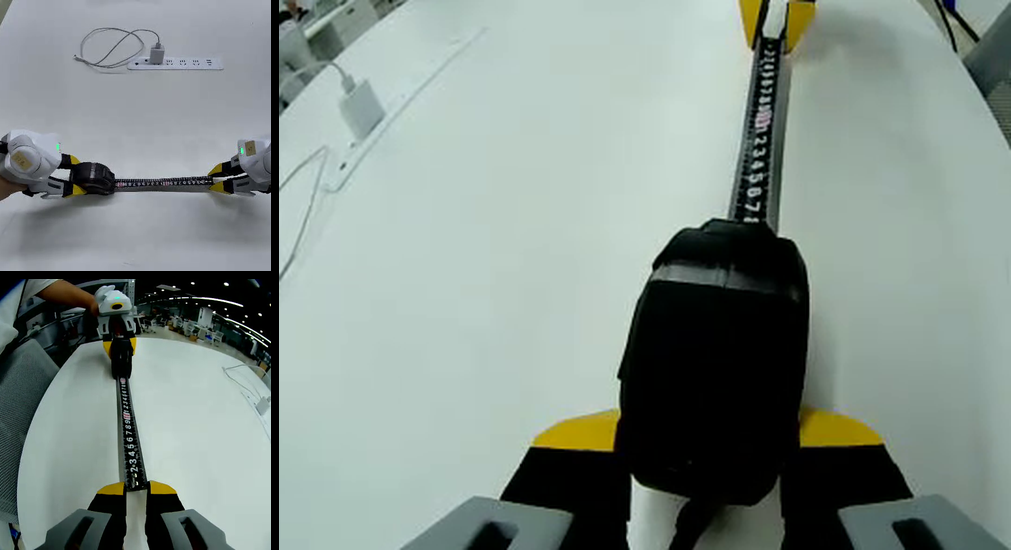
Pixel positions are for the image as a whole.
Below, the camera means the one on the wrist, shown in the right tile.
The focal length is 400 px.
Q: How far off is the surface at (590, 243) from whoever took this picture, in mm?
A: 213 millimeters
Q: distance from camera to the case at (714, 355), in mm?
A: 81 millimeters
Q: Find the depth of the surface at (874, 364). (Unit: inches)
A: 5.9 inches
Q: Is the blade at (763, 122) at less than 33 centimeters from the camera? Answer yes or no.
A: Yes
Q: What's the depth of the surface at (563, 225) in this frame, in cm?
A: 22.3 centimeters
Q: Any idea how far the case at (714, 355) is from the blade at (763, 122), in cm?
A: 19.8 centimeters
